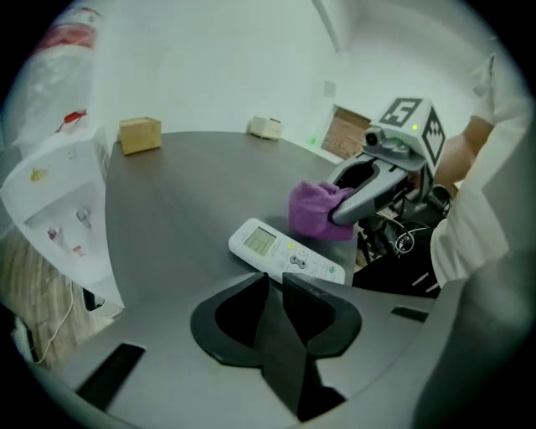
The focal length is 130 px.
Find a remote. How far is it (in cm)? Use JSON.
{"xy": [287, 252], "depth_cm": 13.1}
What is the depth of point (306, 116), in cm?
116.2
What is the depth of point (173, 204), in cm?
15.9
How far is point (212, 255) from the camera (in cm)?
12.6
